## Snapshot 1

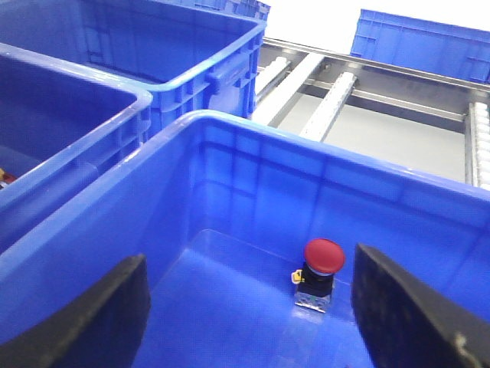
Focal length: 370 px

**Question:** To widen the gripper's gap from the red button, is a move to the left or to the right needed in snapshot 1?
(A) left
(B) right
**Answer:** (A) left

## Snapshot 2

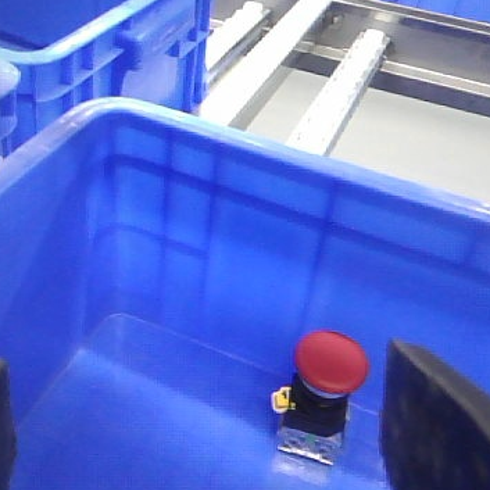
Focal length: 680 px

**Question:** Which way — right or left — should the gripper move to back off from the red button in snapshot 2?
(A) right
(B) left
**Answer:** (B) left

